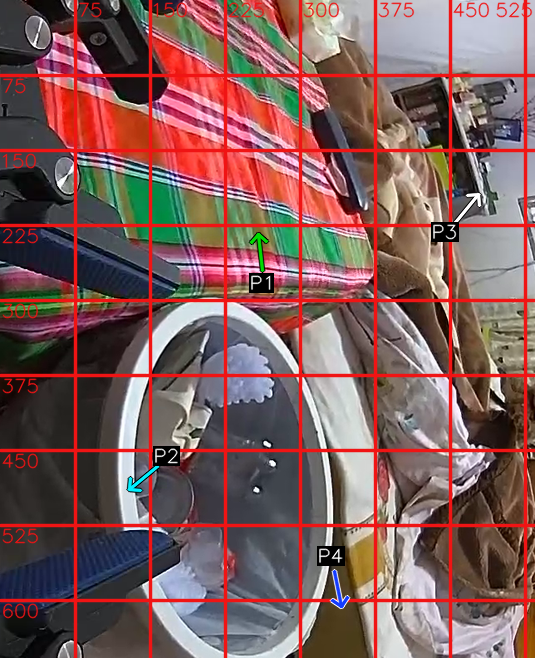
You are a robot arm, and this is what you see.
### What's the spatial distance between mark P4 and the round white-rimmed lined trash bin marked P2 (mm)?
682 millimetres

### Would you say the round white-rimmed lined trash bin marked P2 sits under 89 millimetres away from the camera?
No

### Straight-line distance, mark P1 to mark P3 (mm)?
2322 millimetres

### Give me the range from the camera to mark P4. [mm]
751 millimetres

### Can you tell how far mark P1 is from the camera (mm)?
415 millimetres

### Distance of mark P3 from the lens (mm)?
2384 millimetres

